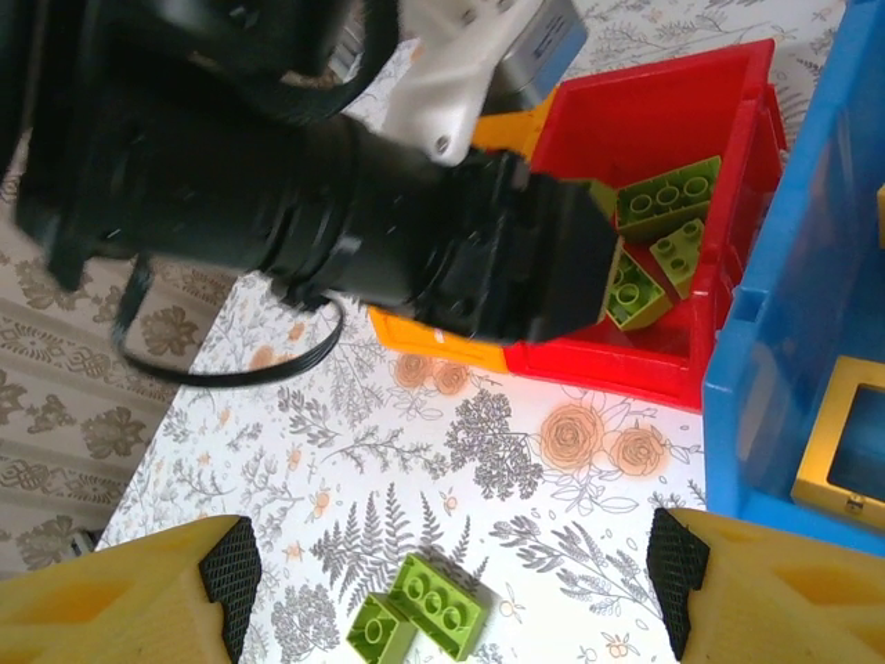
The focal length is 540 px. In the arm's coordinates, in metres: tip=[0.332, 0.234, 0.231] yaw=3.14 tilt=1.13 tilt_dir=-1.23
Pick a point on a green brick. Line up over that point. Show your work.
Green brick: pixel (678, 252)
Going straight down, the gripper lands at: (731, 618)
Offset right in the picture ~ 0.030 m (as if seen from straight overhead; perspective puts the point's pixel left of the landing spot)
Offset up in the picture ~ 0.182 m
Picture right, in the arm's axes = (cos(yaw), sin(yaw)) = (cos(3.14), sin(3.14)) = (-1.000, 0.002)
Picture up, in the arm's axes = (-sin(yaw), cos(yaw)) = (-0.002, -1.000)
Move = offset right * picture right + offset up * picture up = 0.030 * (-1.000, 0.002) + 0.182 * (-0.002, -1.000) = (-0.030, -0.182) m
Goal = tip + move = (0.332, 0.234) + (-0.030, -0.182) = (0.302, 0.052) m
Distance to move = sqrt((-0.030)**2 + (-0.182)**2) = 0.184 m
Lined up before the move (within 0.02 m)? 0.184 >= 0.02, so no
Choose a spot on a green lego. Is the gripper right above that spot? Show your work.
Green lego: pixel (656, 206)
Going straight down, the gripper lands at: (731, 618)
Offset right in the picture ~ 0.027 m (as if seen from straight overhead; perspective puts the point's pixel left of the landing spot)
Offset up in the picture ~ 0.221 m
Picture right, in the arm's axes = (cos(yaw), sin(yaw)) = (cos(3.14), sin(3.14)) = (-1.000, 0.002)
Picture up, in the arm's axes = (-sin(yaw), cos(yaw)) = (-0.002, -1.000)
Move = offset right * picture right + offset up * picture up = 0.027 * (-1.000, 0.002) + 0.221 * (-0.002, -1.000) = (-0.027, -0.221) m
Goal = tip + move = (0.332, 0.234) + (-0.027, -0.221) = (0.305, 0.013) m
Distance to move = sqrt((-0.027)**2 + (-0.221)**2) = 0.223 m
Lined up (within 0.02 m)? 0.223 >= 0.02, so no
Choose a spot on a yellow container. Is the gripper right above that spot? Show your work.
Yellow container: pixel (515, 132)
Going straight down, the gripper lands at: (731, 618)
Offset right in the picture ~ -0.041 m
Offset up in the picture ~ 0.305 m
Picture right, in the arm's axes = (cos(yaw), sin(yaw)) = (cos(3.14), sin(3.14)) = (-1.000, 0.002)
Picture up, in the arm's axes = (-sin(yaw), cos(yaw)) = (-0.002, -1.000)
Move = offset right * picture right + offset up * picture up = -0.041 * (-1.000, 0.002) + 0.305 * (-0.002, -1.000) = (0.040, -0.305) m
Goal = tip + move = (0.332, 0.234) + (0.040, -0.305) = (0.372, -0.071) m
Distance to move = sqrt(0.040**2 + (-0.305)**2) = 0.308 m
Lined up (within 0.02 m)? 0.308 >= 0.02, so no
